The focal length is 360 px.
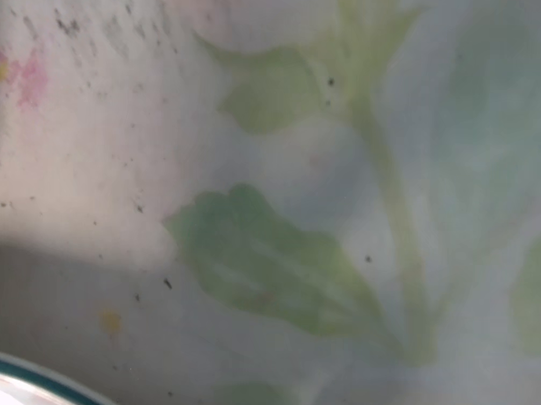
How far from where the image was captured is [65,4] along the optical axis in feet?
0.29

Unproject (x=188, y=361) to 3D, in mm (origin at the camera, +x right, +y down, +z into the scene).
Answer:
(-23, 42, 95)

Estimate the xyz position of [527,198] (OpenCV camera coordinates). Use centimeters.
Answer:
(4.8, 0.0, 8.5)

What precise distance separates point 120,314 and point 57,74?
0.06 m

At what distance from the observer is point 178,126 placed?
9.0 cm

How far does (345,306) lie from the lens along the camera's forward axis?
3.54 inches

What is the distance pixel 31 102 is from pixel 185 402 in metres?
0.09

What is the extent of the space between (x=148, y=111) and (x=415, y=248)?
0.225 ft

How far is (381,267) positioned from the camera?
8.9 cm

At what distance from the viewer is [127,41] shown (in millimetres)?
90

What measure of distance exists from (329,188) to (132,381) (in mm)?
75

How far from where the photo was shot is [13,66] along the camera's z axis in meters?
0.09

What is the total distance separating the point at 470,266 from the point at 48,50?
112 mm

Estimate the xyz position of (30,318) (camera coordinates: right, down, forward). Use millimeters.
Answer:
(-77, 35, 99)

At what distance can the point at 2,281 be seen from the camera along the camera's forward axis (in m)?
0.10

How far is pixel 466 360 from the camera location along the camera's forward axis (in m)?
0.09

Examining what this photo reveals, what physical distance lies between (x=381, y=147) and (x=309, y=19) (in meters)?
0.03

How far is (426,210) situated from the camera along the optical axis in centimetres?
8.7
